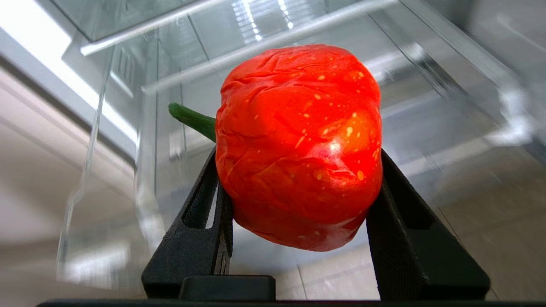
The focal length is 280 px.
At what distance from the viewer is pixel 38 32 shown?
11.80 inches

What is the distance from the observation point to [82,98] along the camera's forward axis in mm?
361

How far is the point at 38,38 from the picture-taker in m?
0.302

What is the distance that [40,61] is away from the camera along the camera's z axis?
1.023 ft

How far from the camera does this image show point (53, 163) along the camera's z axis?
452 mm

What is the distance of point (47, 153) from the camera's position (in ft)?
1.423

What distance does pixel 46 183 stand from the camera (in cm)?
48.4

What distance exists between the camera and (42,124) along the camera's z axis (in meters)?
0.391

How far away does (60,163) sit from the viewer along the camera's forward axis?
0.456m
